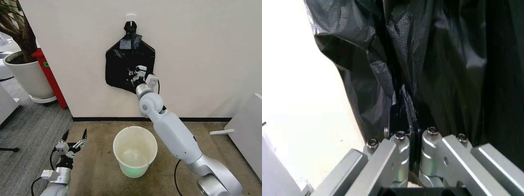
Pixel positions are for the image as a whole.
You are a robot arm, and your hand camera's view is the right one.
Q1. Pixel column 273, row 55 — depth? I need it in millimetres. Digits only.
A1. 326

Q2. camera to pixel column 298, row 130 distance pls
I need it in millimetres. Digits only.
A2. 412

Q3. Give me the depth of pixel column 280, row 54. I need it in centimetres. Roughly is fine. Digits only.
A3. 32

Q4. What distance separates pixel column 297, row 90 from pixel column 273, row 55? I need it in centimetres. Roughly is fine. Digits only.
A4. 8

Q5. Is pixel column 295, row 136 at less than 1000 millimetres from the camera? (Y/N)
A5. Y.

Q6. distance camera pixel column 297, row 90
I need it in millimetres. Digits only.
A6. 345

